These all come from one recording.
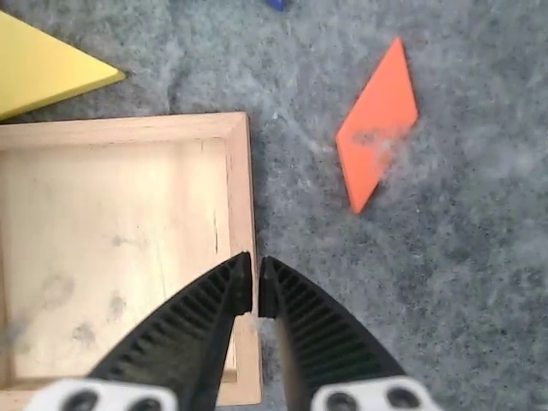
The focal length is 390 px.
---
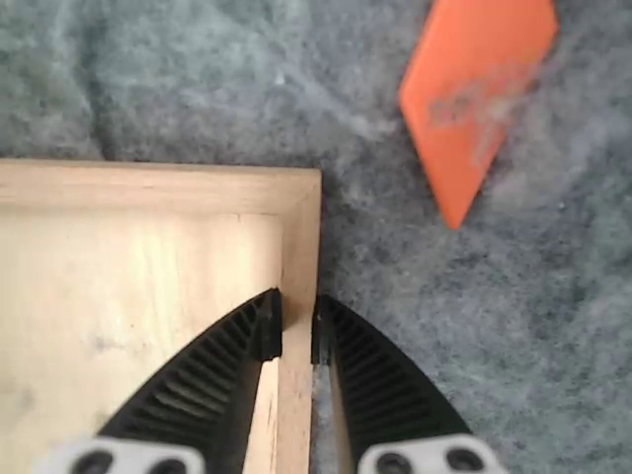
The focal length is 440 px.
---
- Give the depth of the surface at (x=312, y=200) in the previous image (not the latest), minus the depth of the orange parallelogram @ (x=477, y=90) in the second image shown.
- 7.3 cm
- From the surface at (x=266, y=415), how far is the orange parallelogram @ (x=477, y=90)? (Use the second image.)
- 10.6 cm
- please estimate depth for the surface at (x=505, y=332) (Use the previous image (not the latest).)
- 17.1 cm
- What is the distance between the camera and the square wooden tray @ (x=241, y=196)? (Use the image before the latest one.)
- 16.4 cm
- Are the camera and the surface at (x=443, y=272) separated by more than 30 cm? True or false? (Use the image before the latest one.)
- false
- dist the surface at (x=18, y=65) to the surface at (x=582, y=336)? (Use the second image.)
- 16.3 cm
